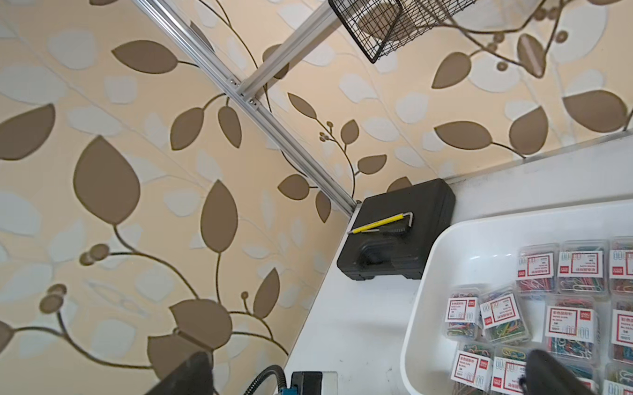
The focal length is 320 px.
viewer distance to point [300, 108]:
78.5 cm
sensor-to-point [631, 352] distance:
26.5 cm
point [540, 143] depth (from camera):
53.1 cm
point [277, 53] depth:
63.8 cm
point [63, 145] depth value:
59.7 cm
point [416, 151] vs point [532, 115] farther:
point [416, 151]
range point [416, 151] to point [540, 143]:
24.9 cm
